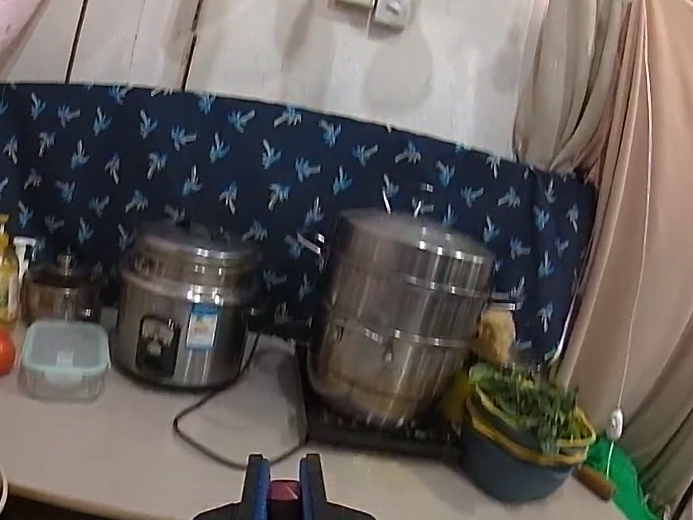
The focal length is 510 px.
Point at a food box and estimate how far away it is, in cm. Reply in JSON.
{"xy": [62, 362], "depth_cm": 75.4}
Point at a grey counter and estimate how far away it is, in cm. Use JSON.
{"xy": [150, 460], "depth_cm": 68.9}
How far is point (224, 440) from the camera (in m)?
0.78
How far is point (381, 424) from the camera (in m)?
0.82
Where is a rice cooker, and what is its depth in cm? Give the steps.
Pixel: (183, 312)
Edge pixels: (120, 298), (247, 316)
Size in the image = sqrt((247 - 120)^2 + (316 - 298)^2) = 128 px
True size: about 22.1 cm
Depth = focal length * true size / size in the image = 510 * 22.1 / 128 = 88.1 cm
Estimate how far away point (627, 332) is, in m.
0.97
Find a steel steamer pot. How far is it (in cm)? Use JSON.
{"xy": [399, 328], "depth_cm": 75.6}
